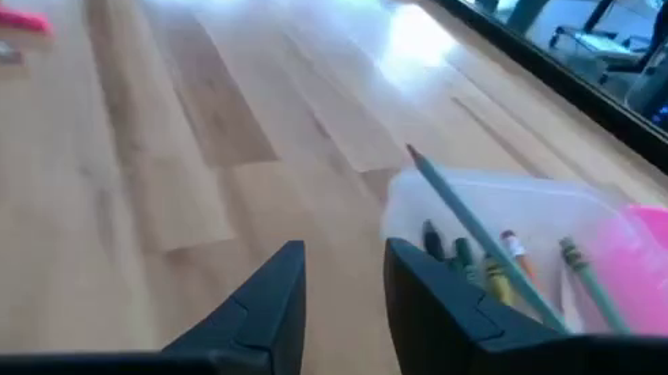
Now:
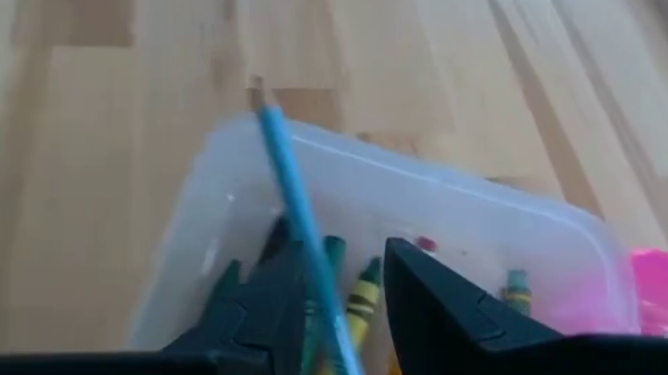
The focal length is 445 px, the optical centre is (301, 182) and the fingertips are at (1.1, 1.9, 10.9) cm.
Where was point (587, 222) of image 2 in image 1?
[597, 194]
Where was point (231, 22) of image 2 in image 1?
[329, 137]
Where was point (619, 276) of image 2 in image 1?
[630, 223]
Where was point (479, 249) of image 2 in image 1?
[539, 229]
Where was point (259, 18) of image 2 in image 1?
[340, 132]
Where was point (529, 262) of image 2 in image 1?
[572, 227]
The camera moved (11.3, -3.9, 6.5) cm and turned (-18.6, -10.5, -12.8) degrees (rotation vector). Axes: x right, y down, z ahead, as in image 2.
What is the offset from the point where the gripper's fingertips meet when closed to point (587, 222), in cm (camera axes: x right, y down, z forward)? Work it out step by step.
Same point in image 1: (597, 194)
Lens distortion: small
With the camera's turn undone = (597, 194) rotated by (18.6, 10.5, 12.8) degrees = (746, 126)
Shift in x = 746 − 587 = 159 px
Pixels from centre = 746 − 301 = 445 px
Depth = (focal length × move right − pixels from centre × move ahead) ÷ shift = (445 × 11.3 − 445 × 6.5) ÷ 159 = (5028.5 − 2892.5) ÷ 159 = 2136 ÷ 159 = 13.4 cm
Right of the camera = (x − centre x) × depth ÷ focal length = (587 − 301) × 13.4 ÷ 445 = 8.6 cm
Down from the camera = (y − centre y) × depth ÷ focal length = (222 − 182) × 13.4 ÷ 445 = 1.2 cm
Offset = (right, down, depth) − fingertips = (8.6, 1.2, 13.4) − (1.1, 1.9, 10.9) = (7.5, -0.7, 2.5) cm
Between the fingers? no
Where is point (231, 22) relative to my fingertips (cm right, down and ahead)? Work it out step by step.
Same point in image 1: (329, 137)
Lens distortion: small
With the camera's turn undone = (329, 137) rotated by (18.6, 10.5, 12.8) degrees = (447, -4)
Shift in x = 447 − 231 = 216 px
Pixels from centre = 447 − 301 = 146 px
Depth = (focal length × move right − pixels from centre × move ahead) ÷ shift = (445 × 11.3 − 146 × 6.5) ÷ 216 = (5028.5 − 949) ÷ 216 = 4079.5 ÷ 216 = 18.9 cm
Right of the camera = (x − centre x) × depth ÷ focal length = (231 − 301) × 18.9 ÷ 445 = -3.0 cm
Down from the camera = (y − centre y) × depth ÷ focal length = (22 − 182) × 18.9 ÷ 445 = -6.8 cm
Offset = (right, down, depth) − fingertips = (-3.0, -6.8, 18.9) − (1.1, 1.9, 10.9) = (-4.1, -8.7, 8.0) cm
Between the fingers? no
